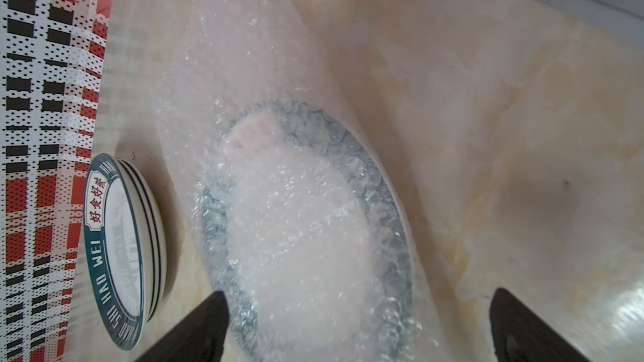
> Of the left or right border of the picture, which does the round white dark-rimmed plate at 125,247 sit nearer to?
Left.
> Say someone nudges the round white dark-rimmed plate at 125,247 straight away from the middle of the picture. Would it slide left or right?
Left.
